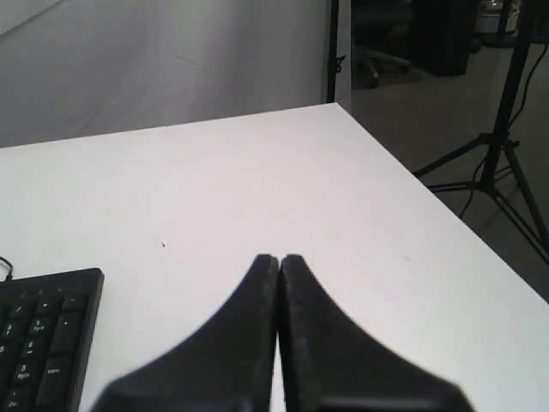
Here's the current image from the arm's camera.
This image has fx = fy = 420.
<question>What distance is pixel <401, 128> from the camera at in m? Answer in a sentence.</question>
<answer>The camera is 2.576m from pixel <401, 128>.</answer>
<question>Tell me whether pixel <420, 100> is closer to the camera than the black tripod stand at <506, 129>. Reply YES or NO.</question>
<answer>NO</answer>
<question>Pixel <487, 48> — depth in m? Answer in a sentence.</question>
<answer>It's roughly 3.945m from the lens.</answer>
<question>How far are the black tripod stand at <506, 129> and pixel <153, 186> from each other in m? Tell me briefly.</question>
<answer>1.185m</answer>
